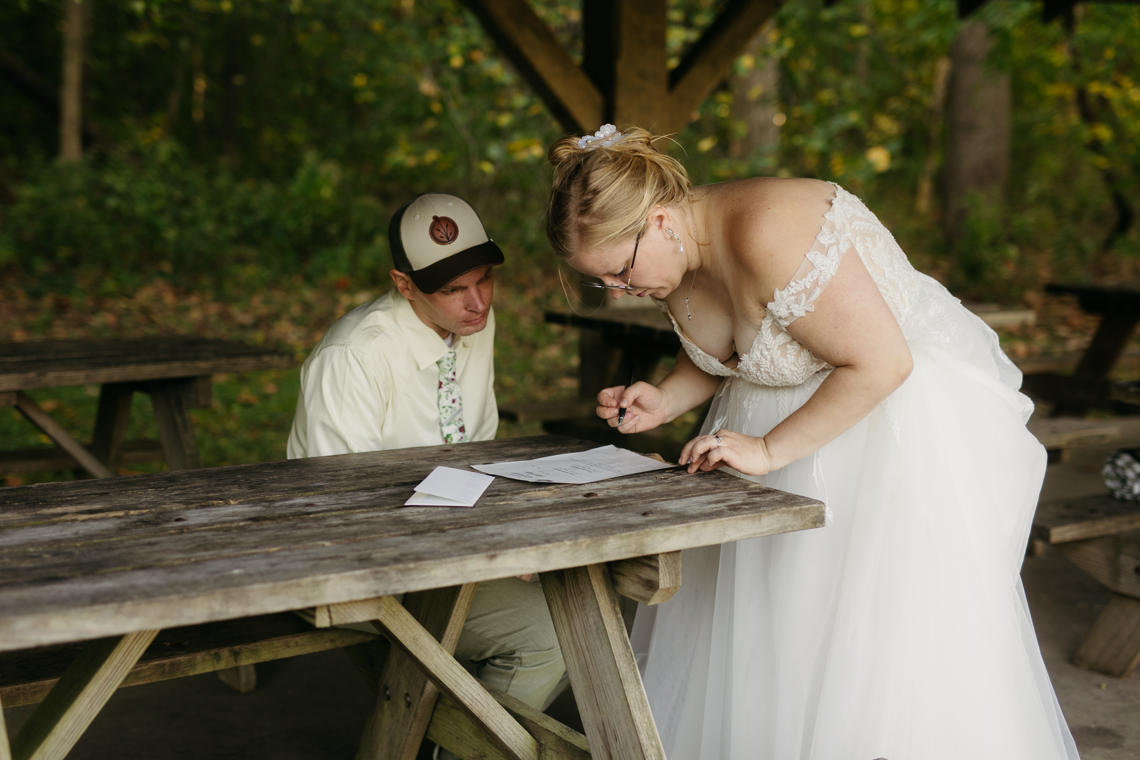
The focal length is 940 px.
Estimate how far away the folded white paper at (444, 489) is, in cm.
183.3
